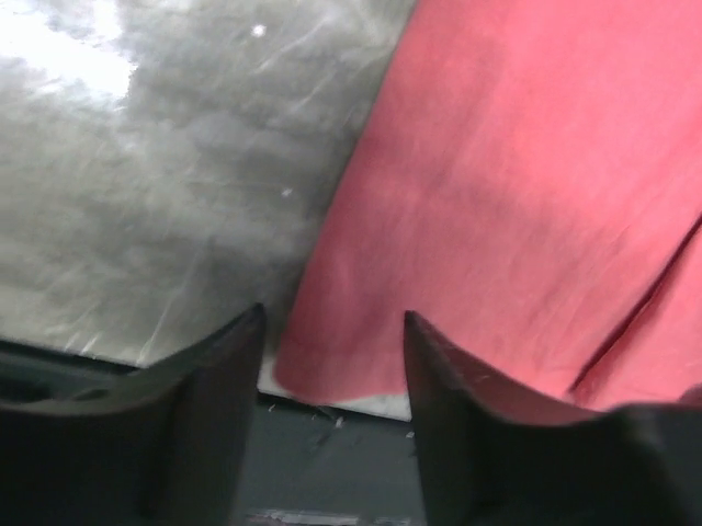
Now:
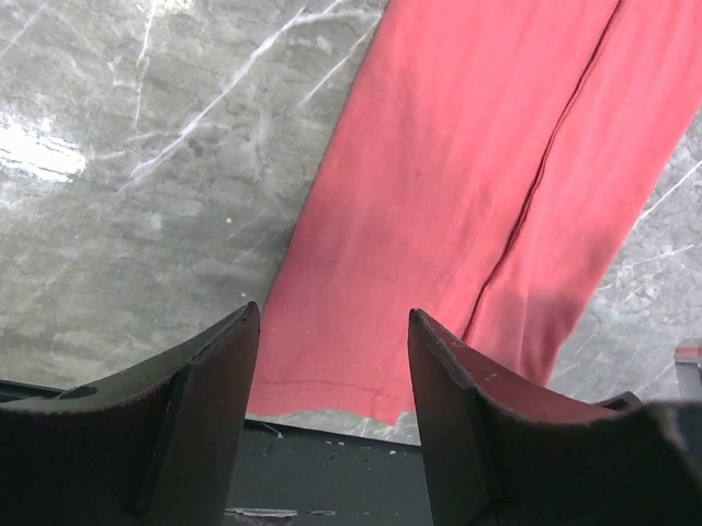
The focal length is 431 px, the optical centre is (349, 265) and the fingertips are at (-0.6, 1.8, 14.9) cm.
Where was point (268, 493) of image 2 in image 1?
[318, 495]
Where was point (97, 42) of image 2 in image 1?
out of view
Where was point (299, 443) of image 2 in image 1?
[368, 434]
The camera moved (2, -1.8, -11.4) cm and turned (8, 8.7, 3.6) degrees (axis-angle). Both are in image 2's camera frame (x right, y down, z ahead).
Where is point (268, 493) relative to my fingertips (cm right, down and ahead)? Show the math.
In image 1: (318, 495)
Lens distortion: small
Without the rotation = (318, 495) rotated by (-8, -8.7, -3.6) degrees = (263, 589)
Parallax in y = 589 - 493 = 96 px
Pixels from centre = 589 - 265 = 324 px
Depth = (focal length × move down - pixels from centre × move ahead) / parallax = (431 × (-1.8) - 324 × (-11.4)) / 96 = (-775.8 - (-3693.6)) / 96 = 2917.8 / 96 = 30.4 cm
Right of the camera ≈ -5.8 cm
Down from the camera ≈ 16.3 cm
From the fingertips = (right, down, depth) - fingertips = (-5.8, 16.3, 30.4) - (-0.6, 1.8, 14.9) = (-5.2, 14.5, 15.5) cm
Would closing now pinch that exact spot? no
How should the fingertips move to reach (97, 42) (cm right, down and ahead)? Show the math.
In image 1: out of view, so can't triangulate
Depth by eye ≈ 17.3 cm
Right of the camera ≈ -10.3 cm
Down from the camera ≈ -9.1 cm
From the fingertips = (right, down, depth) - fingertips = (-10.3, -9.1, 17.3) - (-0.6, 1.8, 14.9) = (-9.7, -10.9, 2.4) cm
Would closing now pinch that exact spot? no
